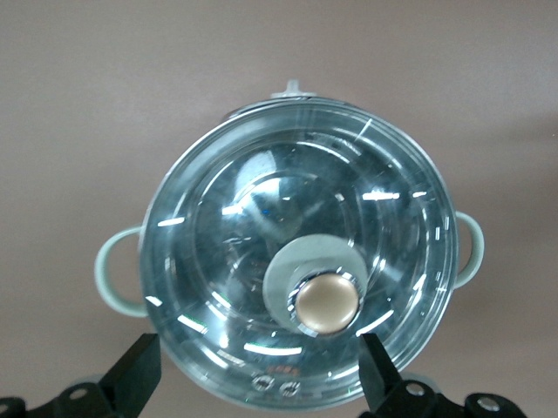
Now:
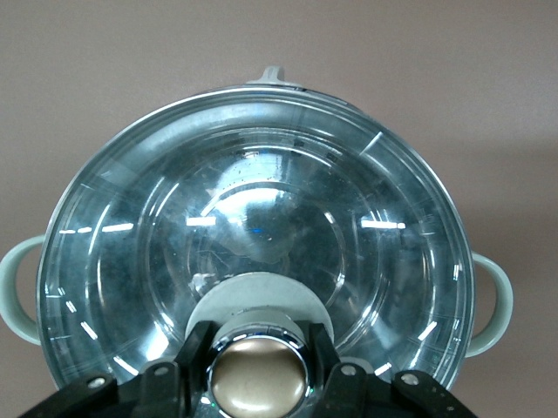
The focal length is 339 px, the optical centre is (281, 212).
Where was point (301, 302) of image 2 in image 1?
[343, 252]
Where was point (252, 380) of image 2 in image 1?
[322, 303]
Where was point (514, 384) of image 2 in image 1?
[491, 318]
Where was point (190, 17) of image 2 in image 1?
[204, 36]
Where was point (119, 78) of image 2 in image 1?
[147, 93]
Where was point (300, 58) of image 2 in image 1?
[300, 64]
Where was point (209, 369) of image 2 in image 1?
[292, 300]
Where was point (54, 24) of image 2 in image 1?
[87, 50]
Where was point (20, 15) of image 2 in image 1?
[57, 45]
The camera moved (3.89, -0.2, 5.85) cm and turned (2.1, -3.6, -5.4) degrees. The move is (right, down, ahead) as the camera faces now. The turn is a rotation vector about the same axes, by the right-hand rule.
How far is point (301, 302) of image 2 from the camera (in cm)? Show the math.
Match in image 1: (343, 252)
Lens distortion: small
Without the rotation = (343, 252) rotated by (-2.1, 3.6, 5.4) degrees = (361, 272)
Shift in x = 361 - 301 = 60 px
Pixels from centre = 361 - 281 = 80 px
Depth = (focal length * move right - pixels from centre * move ahead) / shift = (339 * 3.89 - 80 * 5.85) / 60 = (1318.71 - 468) / 60 = 850.71 / 60 = 14.2 cm
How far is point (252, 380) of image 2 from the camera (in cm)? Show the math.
Match in image 1: (322, 303)
Lens distortion: small
Without the rotation = (322, 303) rotated by (-2.1, 3.6, 5.4) degrees = (335, 322)
Shift in x = 335 - 252 = 83 px
Pixels from centre = 335 - 281 = 54 px
Depth = (focal length * move right - pixels from centre * move ahead) / shift = (339 * 3.89 - 54 * 5.85) / 83 = (1318.71 - 315.9) / 83 = 1002.81 / 83 = 12.1 cm
